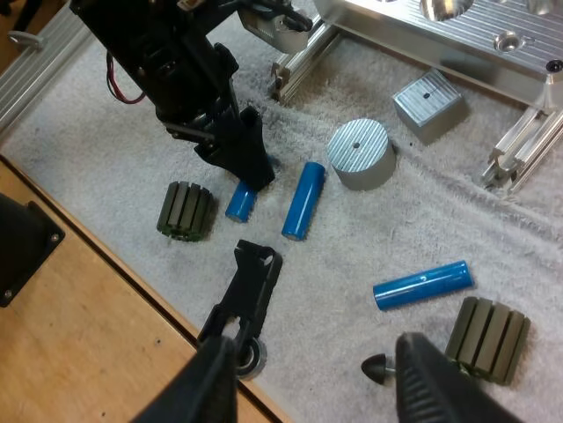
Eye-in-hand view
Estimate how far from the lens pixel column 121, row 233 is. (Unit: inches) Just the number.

20.2

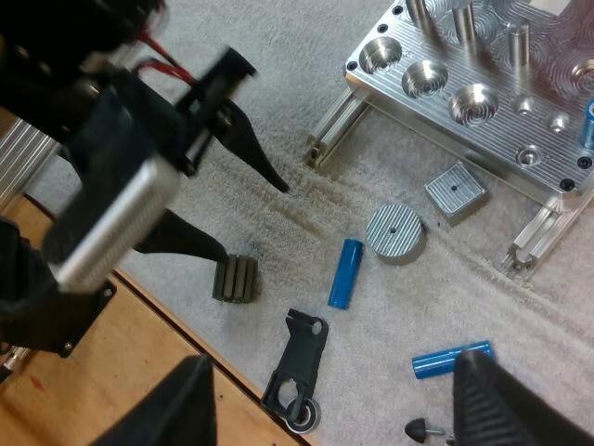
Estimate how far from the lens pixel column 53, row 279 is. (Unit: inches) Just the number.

12.0

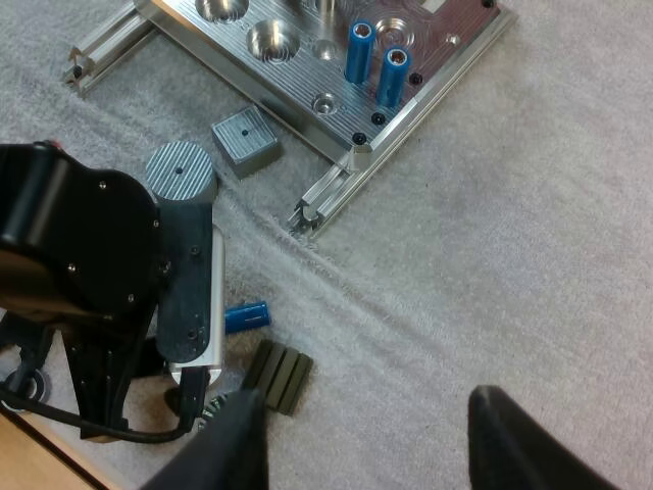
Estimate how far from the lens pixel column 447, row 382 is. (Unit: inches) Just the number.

17.8

